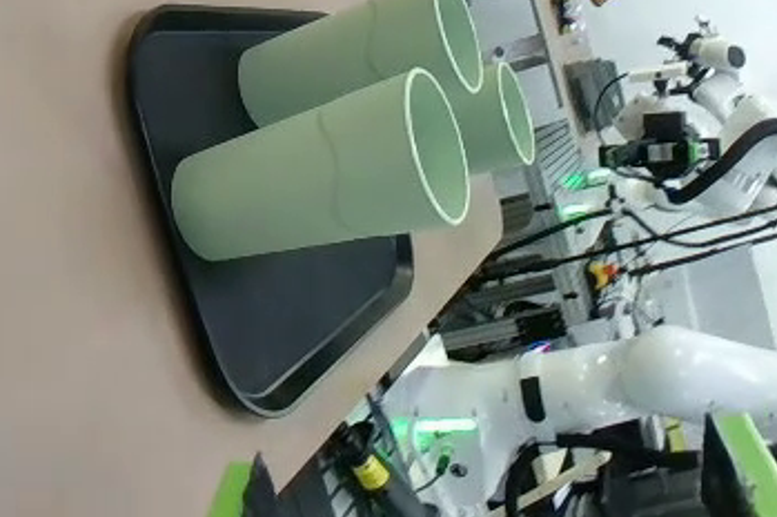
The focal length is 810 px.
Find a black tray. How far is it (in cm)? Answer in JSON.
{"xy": [274, 315], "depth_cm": 51.2}
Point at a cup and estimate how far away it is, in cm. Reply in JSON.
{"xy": [368, 163], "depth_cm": 39.3}
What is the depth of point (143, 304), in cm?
39.0
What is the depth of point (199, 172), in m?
0.428
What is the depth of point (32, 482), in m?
0.278
